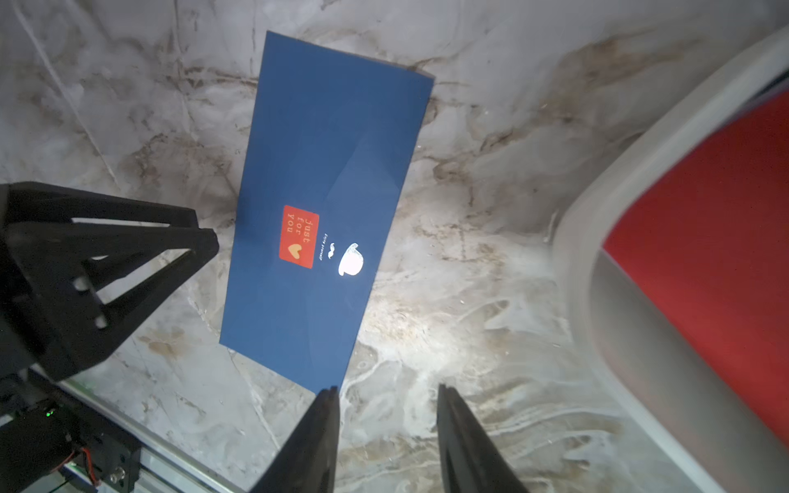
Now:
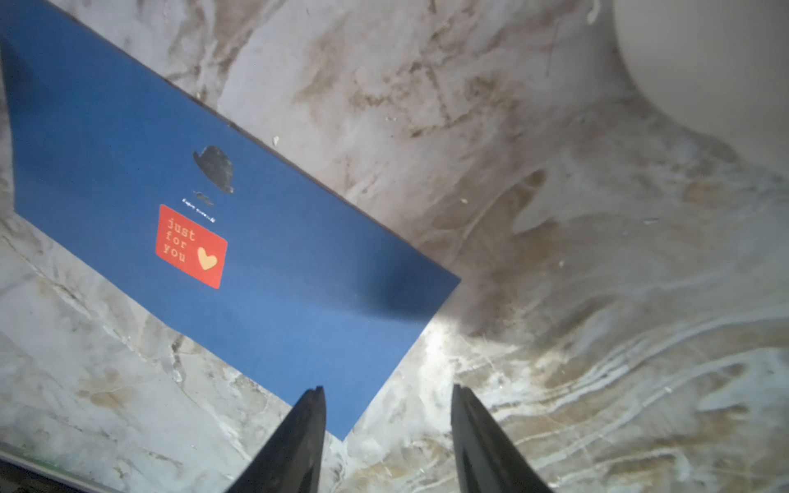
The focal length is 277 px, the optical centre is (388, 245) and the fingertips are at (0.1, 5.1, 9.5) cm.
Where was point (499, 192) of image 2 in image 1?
[482, 304]
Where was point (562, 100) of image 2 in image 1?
[524, 271]
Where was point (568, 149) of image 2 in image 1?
[522, 295]
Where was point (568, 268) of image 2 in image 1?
[510, 356]
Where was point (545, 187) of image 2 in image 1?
[507, 310]
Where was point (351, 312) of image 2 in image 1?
[375, 343]
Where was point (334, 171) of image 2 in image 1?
[391, 260]
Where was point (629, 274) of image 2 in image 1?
[541, 370]
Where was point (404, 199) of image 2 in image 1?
[429, 289]
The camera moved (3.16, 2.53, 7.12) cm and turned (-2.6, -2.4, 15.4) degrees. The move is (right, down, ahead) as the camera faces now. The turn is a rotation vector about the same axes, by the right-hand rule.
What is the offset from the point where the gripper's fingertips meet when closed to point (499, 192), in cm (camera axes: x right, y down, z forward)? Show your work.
Same point in image 1: (482, 304)
Lens distortion: small, but non-square pixels can throw off triangulation
Depth by eye ≈ 9.5 cm
Right of the camera = (x - centre x) × depth / focal length = (499 - 388) × 9.5 / 277 = 3.8 cm
Down from the camera = (y - centre y) × depth / focal length = (192 - 245) × 9.5 / 277 = -1.8 cm
From the fingertips = (right, down, depth) - fingertips = (3.8, -1.8, 9.5) - (0.1, 5.1, 9.5) = (3.7, -6.9, 0.0) cm
Between the fingers? no
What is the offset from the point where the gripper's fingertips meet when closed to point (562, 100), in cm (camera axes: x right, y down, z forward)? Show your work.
Same point in image 1: (524, 271)
Lens distortion: small, but non-square pixels can throw off triangulation
Depth by eye ≈ 8.3 cm
Right of the camera ≈ 5.2 cm
Down from the camera ≈ -4.1 cm
From the fingertips = (right, down, depth) - fingertips = (5.2, -4.1, 8.3) - (0.1, 5.1, 9.5) = (5.1, -9.2, -1.2) cm
Between the fingers? no
